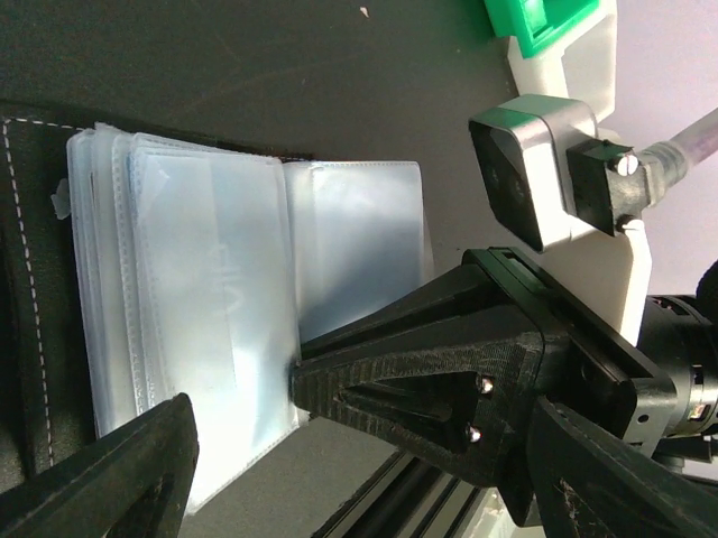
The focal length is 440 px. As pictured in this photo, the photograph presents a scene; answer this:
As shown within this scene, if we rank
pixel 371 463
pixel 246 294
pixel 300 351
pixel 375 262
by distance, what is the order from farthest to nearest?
pixel 371 463, pixel 375 262, pixel 300 351, pixel 246 294

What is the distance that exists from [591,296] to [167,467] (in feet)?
0.44

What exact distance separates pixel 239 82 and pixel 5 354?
0.10 metres

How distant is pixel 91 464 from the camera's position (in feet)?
0.21

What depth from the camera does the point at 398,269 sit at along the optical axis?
187 mm

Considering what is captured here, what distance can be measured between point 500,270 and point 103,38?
146 mm

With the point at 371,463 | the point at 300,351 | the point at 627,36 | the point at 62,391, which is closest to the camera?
the point at 62,391

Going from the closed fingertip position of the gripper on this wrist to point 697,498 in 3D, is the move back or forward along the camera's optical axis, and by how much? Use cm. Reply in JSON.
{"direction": "back", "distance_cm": 4.0}

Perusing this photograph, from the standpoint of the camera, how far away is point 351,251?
0.17m

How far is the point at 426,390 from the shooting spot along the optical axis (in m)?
0.16

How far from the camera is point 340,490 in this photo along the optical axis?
0.19 m

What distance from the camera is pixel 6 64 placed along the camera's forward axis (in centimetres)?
9.5

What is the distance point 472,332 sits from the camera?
13.9 centimetres

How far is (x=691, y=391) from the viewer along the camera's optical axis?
149mm

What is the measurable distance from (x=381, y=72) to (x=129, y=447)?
0.21m

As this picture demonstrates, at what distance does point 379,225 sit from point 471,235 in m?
0.16

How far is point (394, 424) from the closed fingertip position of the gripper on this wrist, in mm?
60

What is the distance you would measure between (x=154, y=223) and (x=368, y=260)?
9.0 cm

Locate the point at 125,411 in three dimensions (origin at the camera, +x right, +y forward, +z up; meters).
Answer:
(-0.055, 0.102, -0.033)

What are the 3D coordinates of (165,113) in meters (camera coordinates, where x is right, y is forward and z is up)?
(-0.056, 0.126, 0.046)

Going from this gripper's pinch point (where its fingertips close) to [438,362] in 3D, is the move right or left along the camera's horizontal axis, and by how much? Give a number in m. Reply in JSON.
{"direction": "right", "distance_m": 0.024}

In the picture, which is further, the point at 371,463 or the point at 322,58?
the point at 371,463

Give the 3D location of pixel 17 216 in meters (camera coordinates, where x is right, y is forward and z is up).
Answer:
(-0.076, 0.096, 0.012)

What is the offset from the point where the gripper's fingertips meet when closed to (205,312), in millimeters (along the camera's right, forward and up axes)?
(-42, 21, 23)

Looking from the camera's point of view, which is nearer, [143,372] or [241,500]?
[143,372]

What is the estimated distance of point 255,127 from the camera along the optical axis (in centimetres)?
15.4

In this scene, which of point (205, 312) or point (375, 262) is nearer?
point (205, 312)
